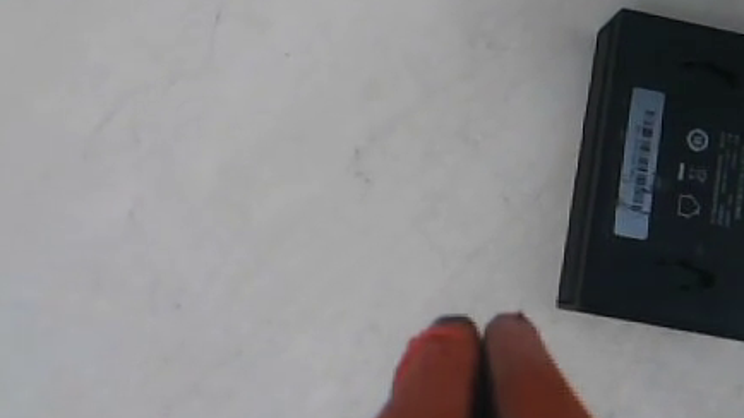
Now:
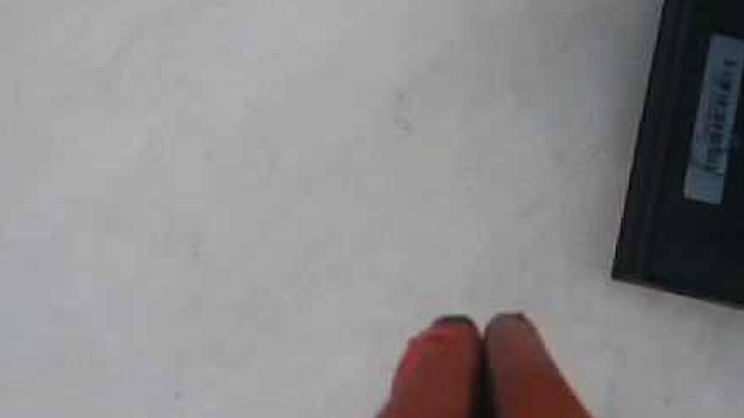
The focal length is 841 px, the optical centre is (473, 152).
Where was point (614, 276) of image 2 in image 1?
[559, 306]
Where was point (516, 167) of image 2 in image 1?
[467, 210]
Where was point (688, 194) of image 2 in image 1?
[618, 231]
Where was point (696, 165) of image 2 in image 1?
[624, 205]
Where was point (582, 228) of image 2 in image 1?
[528, 264]
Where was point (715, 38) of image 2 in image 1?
[637, 91]
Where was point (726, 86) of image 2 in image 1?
[647, 133]
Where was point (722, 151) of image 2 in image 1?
[647, 191]
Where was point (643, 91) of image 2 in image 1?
[578, 137]
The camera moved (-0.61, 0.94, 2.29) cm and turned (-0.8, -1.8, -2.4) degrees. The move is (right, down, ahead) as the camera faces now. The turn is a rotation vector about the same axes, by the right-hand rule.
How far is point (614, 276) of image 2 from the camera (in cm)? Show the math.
Same point in image 1: (559, 306)
Lens distortion: small
Without the rotation = (559, 306) rotated by (0.8, 1.8, 2.4) degrees = (579, 298)
Disparity in x = 579 - 614 = -35 px
Pixels from centre = 579 - 473 = 106 px
Depth = (focal length * move right - pixels from centre * move ahead) / disparity = (841 * (-0.61) - 106 * 2.29) / (-35) = (-513.01 - 242.74) / (-35) = -755.75 / (-35) = 21.6 cm
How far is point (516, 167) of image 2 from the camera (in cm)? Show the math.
Same point in image 1: (467, 210)
Lens distortion: small
Without the rotation = (467, 210) rotated by (0.8, 1.8, 2.4) degrees = (491, 198)
Disparity in y = 198 - 167 = 31 px
Pixels from centre = 198 - 152 = 46 px
Depth = (focal length * move down - pixels from centre * move ahead) / disparity = (841 * 0.94 - 46 * 2.29) / 31 = (790.54 - 105.34) / 31 = 685.2 / 31 = 22.1 cm
